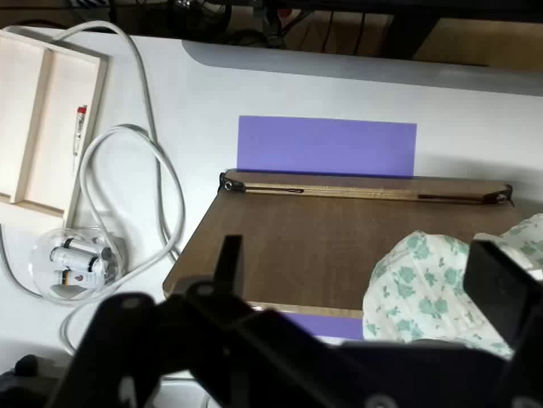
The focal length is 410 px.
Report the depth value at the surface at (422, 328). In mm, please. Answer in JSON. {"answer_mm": 358}
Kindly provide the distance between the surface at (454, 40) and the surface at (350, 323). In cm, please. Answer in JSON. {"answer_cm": 110.1}
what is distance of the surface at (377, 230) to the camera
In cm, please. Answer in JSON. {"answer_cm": 48.9}
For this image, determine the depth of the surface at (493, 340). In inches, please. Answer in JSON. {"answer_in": 13.9}
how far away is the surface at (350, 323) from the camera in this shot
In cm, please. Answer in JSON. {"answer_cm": 61.0}
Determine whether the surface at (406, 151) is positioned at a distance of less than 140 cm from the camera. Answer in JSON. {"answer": true}
